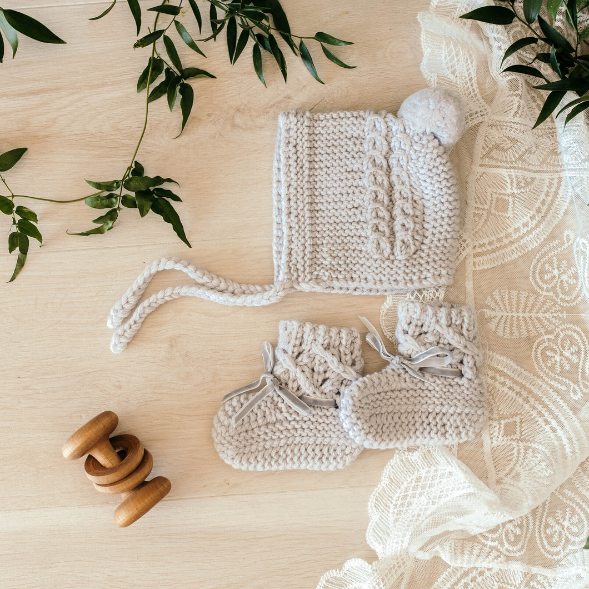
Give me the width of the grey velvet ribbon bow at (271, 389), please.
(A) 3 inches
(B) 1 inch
(A) 3 inches

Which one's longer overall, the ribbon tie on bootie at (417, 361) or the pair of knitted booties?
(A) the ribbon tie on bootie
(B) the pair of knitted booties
(B) the pair of knitted booties

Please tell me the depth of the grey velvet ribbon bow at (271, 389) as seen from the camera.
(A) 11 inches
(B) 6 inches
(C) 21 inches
(C) 21 inches

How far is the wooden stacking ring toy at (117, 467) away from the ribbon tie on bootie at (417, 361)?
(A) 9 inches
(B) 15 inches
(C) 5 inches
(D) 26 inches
(A) 9 inches

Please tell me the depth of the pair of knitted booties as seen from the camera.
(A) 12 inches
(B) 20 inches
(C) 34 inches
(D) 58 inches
(B) 20 inches

